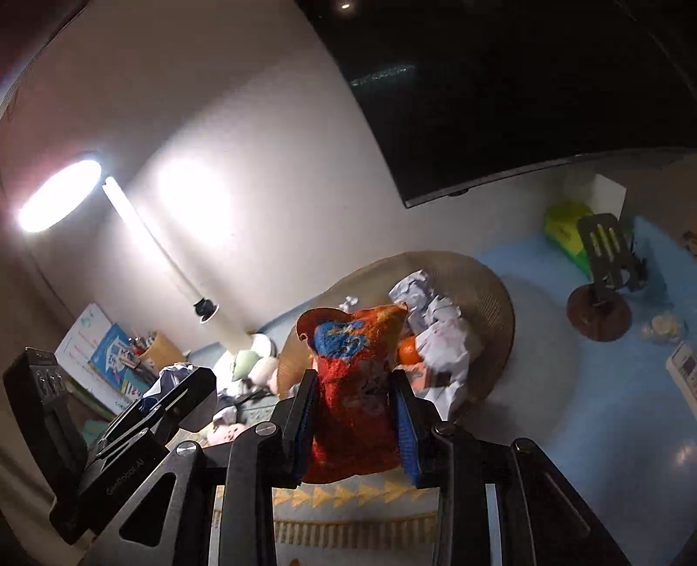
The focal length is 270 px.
1. What's the distance from my viewpoint to the point at <360, 408> in m? Round it.
0.10 m.
2. How far away from the viewer does the point at <554, 324> sit in m? Round it.
0.26 m.
3. Using depth, how far is the point at <397, 225> from the point at <251, 458> in m? Round it.
0.38 m.
4. Guess how far the point at <397, 225> is from the lens. (in m) Round it.
0.39 m.
